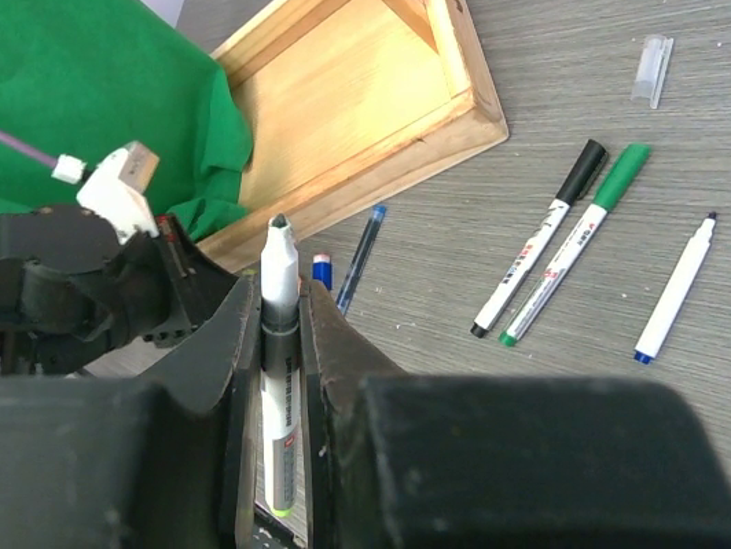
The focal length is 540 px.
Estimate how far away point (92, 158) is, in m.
0.47
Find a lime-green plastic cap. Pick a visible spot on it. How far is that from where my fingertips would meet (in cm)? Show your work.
Where the fingertips would meet: pixel (281, 289), depth ≈ 14.9 cm
Lime-green plastic cap: pixel (631, 160), depth ≈ 30.8 cm
Ahead = object depth - fingertip depth = 30.8 - 14.9 = 15.9 cm
Right of the fingertips ≈ 19.9 cm
Down from the fingertips ≈ -5.5 cm
Straight-line distance = √(ahead² + right² + down²) = √(15.9² + 19.9² + (-5.5)²) = 26.1 cm
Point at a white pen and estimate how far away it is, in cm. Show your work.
Position in the image: (673, 295)
Edge pixels: (640, 362), (715, 212)
Size in the image = √((715 - 640)² + (362 - 212)²) = 168 px
Physical size ≈ 8.8 cm
Distance from the camera = focal length · physical size / size in the image = 540 · 8.8 / 168 = 28.3 cm
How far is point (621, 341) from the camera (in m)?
0.29
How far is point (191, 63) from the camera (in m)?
0.54
